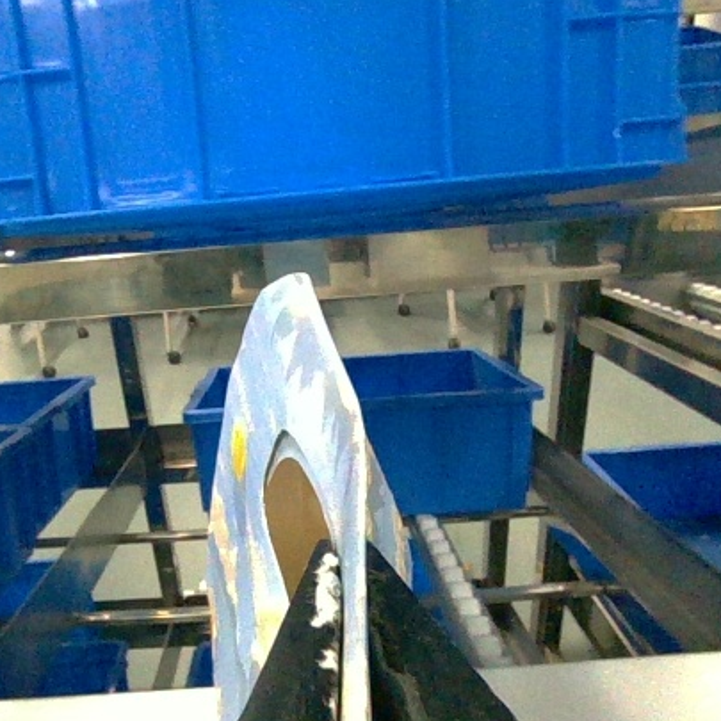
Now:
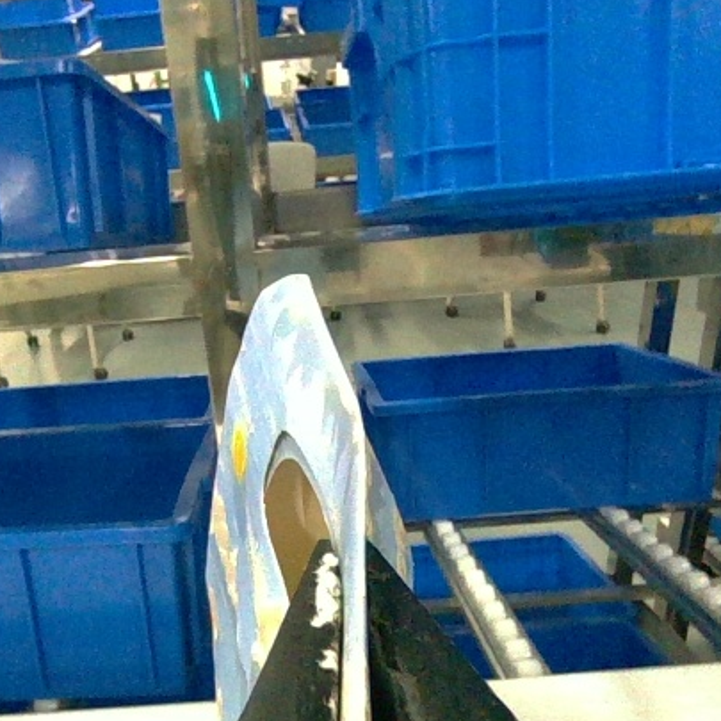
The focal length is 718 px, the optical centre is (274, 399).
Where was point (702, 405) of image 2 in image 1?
[510, 413]
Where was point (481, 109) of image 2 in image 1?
[22, 142]
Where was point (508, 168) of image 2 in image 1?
[54, 200]
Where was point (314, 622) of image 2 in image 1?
on the gripper
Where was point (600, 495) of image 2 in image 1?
[417, 504]
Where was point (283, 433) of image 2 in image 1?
moved
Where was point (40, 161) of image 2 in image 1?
out of view
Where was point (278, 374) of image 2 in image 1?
moved
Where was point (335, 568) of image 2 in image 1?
on the gripper
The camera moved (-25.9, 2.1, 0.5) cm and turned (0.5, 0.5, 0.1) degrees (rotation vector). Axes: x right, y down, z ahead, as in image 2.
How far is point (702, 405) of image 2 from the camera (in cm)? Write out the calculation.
In image 1: (510, 413)
Lens distortion: small
With the camera's turn undone = (510, 413) rotated by (-0.5, -0.5, -0.1) degrees = (503, 419)
Parallax in x = 503 - 702 = -199 px
Pixels from centre = 503 - 274 = 229 px
Depth = (focal length * move right - pixels from centre * move ahead) / parallax = (718 * (-25.9) - 229 * 0.5) / (-199) = (-18596.2 - 114.5) / (-199) = -18710.7 / (-199) = 94.0 cm
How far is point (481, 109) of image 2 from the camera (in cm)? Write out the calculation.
In image 1: (22, 142)
Lens distortion: small
With the camera's turn undone = (22, 142) rotated by (-0.5, -0.5, -0.1) degrees = (15, 149)
Parallax in x = 15 - 481 = -466 px
Pixels from centre = 15 - 274 = -259 px
Depth = (focal length * move right - pixels from centre * move ahead) / parallax = (718 * (-25.9) - (-259) * 0.5) / (-466) = (-18596.2 - (-129.5)) / (-466) = -18466.7 / (-466) = 39.6 cm
